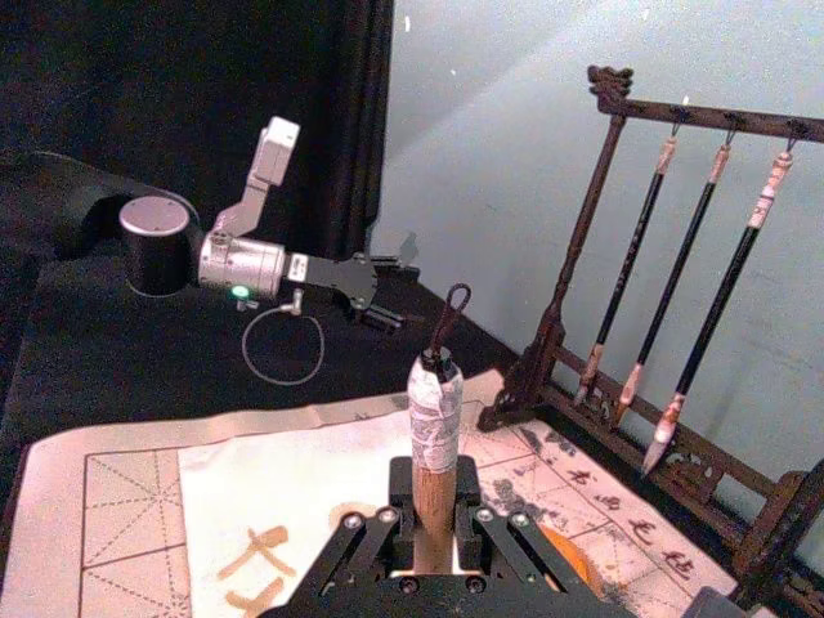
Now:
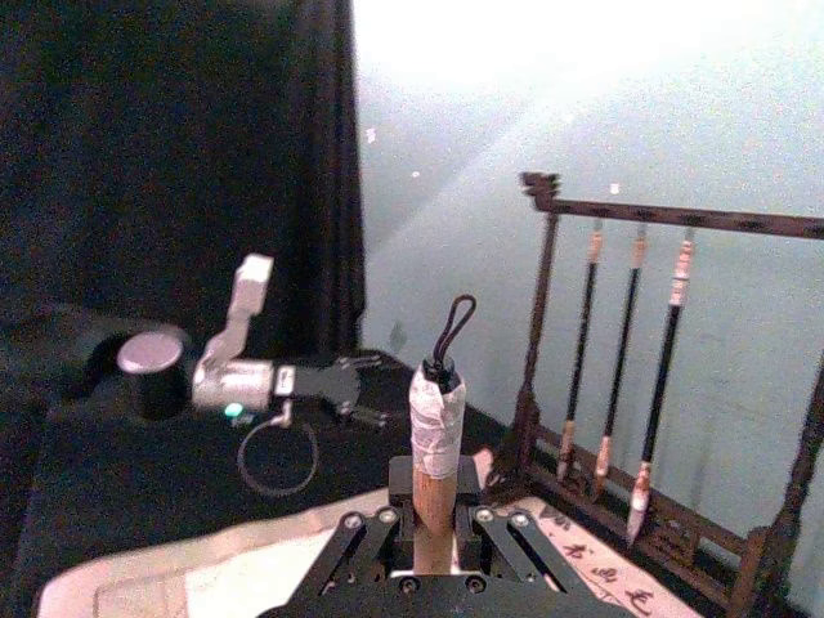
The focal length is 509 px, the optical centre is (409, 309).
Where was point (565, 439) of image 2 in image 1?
[590, 364]
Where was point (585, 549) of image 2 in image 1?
[589, 476]
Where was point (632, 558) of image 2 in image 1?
[642, 491]
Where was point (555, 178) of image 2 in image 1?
[629, 74]
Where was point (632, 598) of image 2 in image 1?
[635, 527]
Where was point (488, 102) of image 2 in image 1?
out of view
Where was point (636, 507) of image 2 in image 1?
[659, 440]
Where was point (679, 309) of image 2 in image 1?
[756, 231]
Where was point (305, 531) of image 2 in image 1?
[305, 425]
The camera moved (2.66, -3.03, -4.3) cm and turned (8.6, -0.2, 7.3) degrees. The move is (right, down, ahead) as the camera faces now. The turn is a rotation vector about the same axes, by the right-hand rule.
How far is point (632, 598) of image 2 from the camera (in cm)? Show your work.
Same point in image 1: (635, 527)
Lens distortion: small
Corrected for the turn = (635, 527) rotated by (-8.6, 0.2, -7.3) degrees = (688, 590)
Shift in x = 688 − 632 = 56 px
Pixels from centre = 688 − 409 = 279 px
Depth = (focal length × move right − pixels from centre × move ahead) / shift = (509 × 2.66 − 279 × (-4.3)) / 56 = (1353.94 − (-1199.7)) / 56 = 2553.64 / 56 = 45.6 cm
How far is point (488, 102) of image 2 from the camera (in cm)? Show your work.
Same point in image 1: out of view, so can't triangulate
Depth by eye ≈ 75.2 cm
